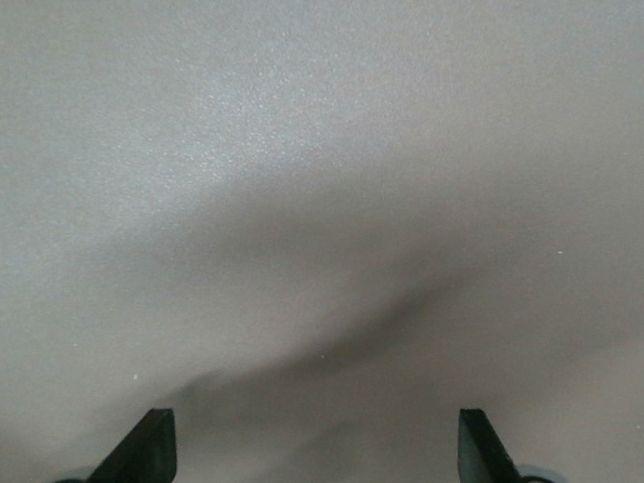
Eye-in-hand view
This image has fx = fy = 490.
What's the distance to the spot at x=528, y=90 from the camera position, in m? 0.173
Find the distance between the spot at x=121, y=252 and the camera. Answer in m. 0.175
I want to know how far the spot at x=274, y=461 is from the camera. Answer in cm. 18.7
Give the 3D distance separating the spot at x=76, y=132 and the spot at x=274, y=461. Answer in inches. 5.5
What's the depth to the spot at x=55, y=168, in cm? 17.1
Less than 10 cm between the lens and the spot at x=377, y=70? No
